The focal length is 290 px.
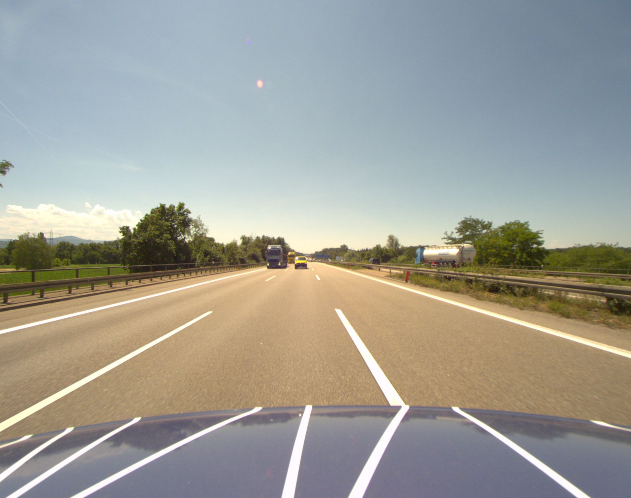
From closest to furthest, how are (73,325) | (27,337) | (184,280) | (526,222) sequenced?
(27,337) < (73,325) < (184,280) < (526,222)

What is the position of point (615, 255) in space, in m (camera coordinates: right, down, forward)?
(60.41, 1.44, 59.06)

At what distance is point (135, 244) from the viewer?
3402 cm

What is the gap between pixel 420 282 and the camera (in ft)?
51.4

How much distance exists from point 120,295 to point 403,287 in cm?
1402

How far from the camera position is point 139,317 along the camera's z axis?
8330 millimetres

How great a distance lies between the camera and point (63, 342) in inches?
229

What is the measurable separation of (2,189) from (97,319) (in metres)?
12.0

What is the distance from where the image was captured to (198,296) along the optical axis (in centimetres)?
1317

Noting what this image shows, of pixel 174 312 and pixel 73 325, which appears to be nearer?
pixel 73 325

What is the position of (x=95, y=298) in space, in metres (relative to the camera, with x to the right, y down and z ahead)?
(-9.79, 2.23, 12.40)

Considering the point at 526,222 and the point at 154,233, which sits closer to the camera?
the point at 154,233

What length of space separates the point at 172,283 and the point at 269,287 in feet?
25.5

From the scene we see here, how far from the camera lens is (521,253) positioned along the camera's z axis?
42918mm

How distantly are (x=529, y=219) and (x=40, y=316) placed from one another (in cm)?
5937

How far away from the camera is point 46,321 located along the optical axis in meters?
7.87

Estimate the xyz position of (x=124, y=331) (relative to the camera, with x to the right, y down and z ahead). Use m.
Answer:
(-4.63, 1.99, 6.70)

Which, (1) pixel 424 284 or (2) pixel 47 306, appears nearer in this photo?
(2) pixel 47 306

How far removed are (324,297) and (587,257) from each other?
7447 centimetres

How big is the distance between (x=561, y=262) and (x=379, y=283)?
207 feet

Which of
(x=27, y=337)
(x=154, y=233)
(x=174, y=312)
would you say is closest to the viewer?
(x=27, y=337)

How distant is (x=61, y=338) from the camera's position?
237 inches

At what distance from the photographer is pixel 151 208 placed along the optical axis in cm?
4176
